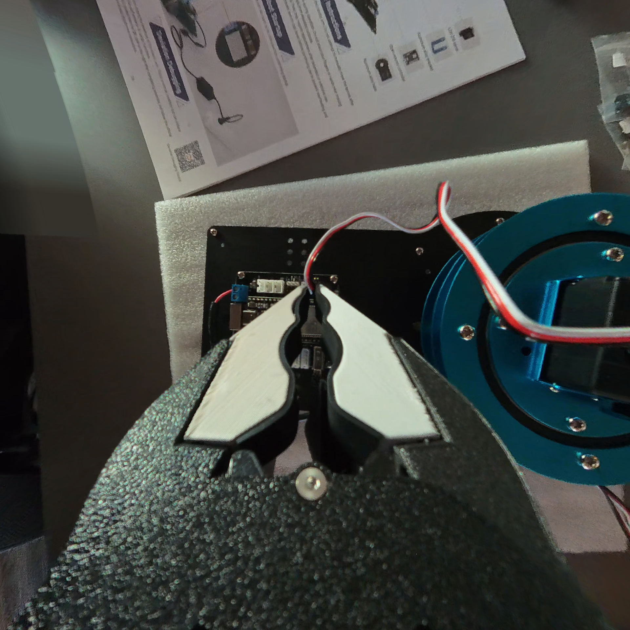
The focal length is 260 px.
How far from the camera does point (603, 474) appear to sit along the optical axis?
4.28 inches

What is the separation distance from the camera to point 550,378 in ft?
0.339

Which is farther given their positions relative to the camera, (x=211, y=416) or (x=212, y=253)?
(x=212, y=253)

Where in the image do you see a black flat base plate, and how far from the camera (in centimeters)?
[375, 272], 18.6 centimeters

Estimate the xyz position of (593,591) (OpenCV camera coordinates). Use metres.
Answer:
(0.194, 0.193, 0.184)

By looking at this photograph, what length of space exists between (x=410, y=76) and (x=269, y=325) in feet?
0.727

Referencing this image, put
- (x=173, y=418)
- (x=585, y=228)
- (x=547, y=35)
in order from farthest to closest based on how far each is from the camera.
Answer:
(x=547, y=35) → (x=585, y=228) → (x=173, y=418)

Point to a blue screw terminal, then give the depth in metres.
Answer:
[241, 293], 0.168 metres

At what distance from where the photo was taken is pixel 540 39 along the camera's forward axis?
18.8cm

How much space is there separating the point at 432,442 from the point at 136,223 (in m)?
0.250

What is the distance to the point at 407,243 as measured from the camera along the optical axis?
0.184 metres

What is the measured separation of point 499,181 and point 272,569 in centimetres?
24.0

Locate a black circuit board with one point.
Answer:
[272,300]

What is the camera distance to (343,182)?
0.196 metres

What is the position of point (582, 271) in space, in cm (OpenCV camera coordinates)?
(11.2, -1.8, 11.1)

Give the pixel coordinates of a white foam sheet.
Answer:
[272,204]

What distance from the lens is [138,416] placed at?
21.2 cm

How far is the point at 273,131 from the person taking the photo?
204 millimetres

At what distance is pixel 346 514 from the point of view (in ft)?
0.155

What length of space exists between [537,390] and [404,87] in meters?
0.220

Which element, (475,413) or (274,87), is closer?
(475,413)
